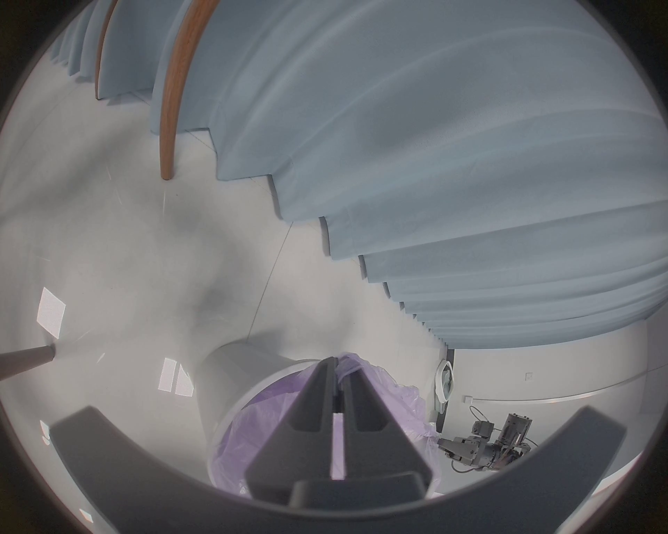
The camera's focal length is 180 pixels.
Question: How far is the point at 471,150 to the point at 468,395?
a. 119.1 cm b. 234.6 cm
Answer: b

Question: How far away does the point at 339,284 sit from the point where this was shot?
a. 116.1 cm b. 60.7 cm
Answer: b

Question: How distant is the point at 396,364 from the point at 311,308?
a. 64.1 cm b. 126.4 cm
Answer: a

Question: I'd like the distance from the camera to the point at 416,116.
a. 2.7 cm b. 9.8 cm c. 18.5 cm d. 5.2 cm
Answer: c

